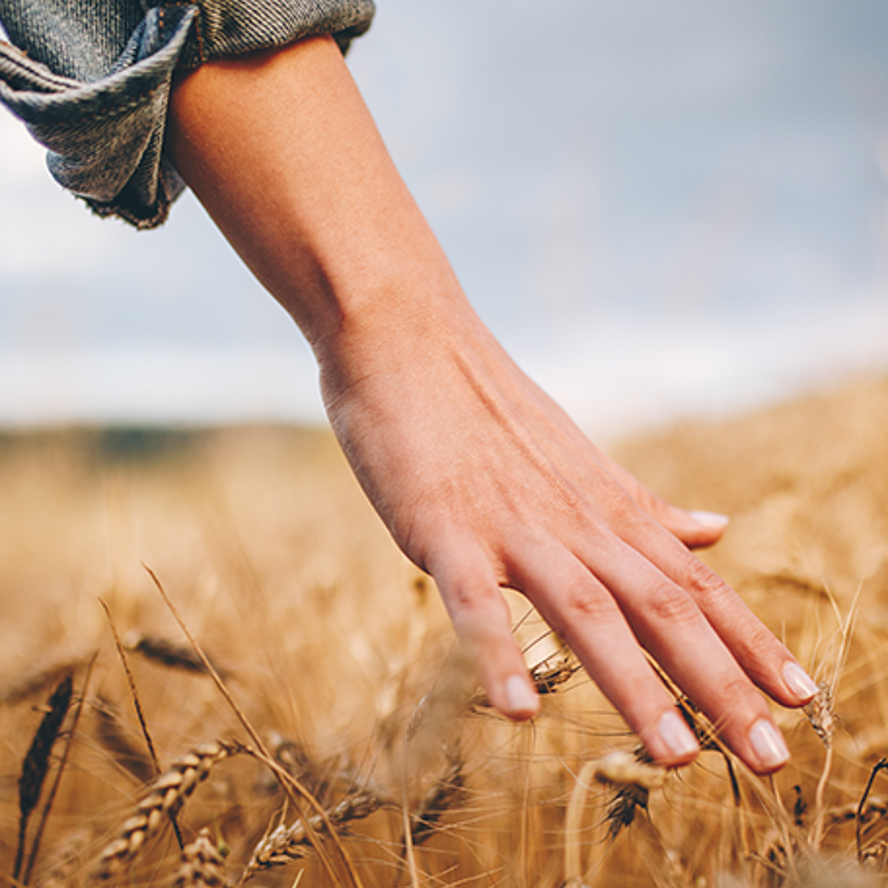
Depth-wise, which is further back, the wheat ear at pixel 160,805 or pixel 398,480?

pixel 398,480

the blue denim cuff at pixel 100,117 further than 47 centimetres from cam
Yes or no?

no

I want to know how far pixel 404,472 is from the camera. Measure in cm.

~28.6 centimetres

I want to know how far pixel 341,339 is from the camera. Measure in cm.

~29.3 centimetres

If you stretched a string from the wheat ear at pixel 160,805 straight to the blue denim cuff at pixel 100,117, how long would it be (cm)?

~21.9 centimetres

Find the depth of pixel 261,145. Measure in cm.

~28.1 centimetres

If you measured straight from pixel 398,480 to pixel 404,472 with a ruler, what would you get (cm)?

~0.3 centimetres

